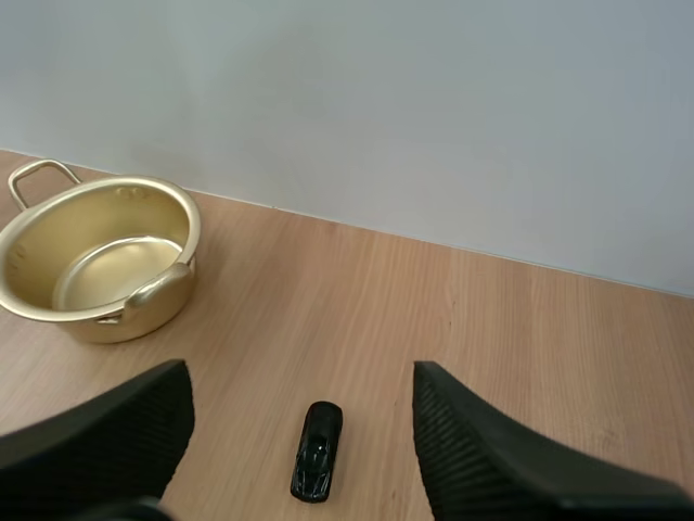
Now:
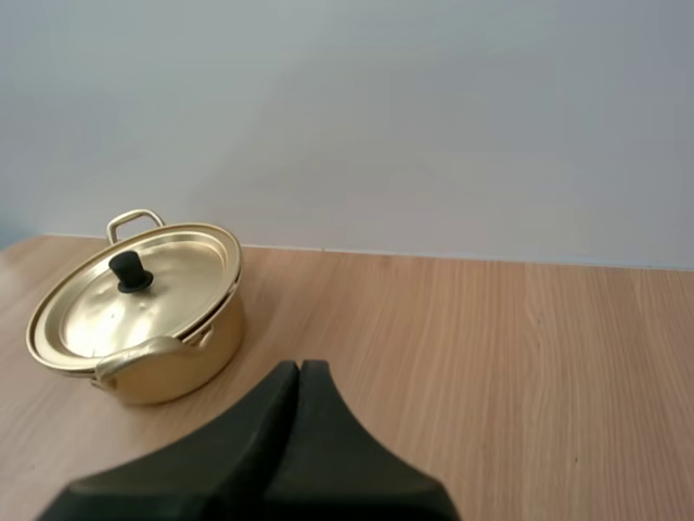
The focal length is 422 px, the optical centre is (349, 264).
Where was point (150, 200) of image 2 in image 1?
[95, 129]
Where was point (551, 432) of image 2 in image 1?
hidden
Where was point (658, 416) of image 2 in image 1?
[524, 388]
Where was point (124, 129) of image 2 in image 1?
[71, 53]
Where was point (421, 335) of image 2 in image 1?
[356, 304]
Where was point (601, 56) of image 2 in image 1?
[544, 98]
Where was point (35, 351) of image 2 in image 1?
out of view
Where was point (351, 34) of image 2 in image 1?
[333, 22]
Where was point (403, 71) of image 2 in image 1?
[376, 68]
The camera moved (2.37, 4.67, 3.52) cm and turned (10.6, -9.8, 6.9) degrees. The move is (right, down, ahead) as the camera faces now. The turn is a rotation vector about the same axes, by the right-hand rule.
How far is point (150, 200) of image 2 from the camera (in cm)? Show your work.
Match in image 1: (95, 129)
Lens distortion: small
With the camera's turn undone = (95, 129) rotated by (-10.6, 9.8, -6.9) degrees = (183, 242)
Shift in y = 242 - 200 = 42 px
Pixels from centre = 242 - 264 = -22 px
Depth = (focal length × move down - pixels from centre × move ahead) / shift = (422 × 4.67 - (-22) × 3.52) / 42 = (1970.74 - (-77.44)) / 42 = 2048.18 / 42 = 48.8 cm
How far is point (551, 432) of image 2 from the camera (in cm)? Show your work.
Match in image 1: hidden, so can't triangulate
Depth ≈ 26.3 cm
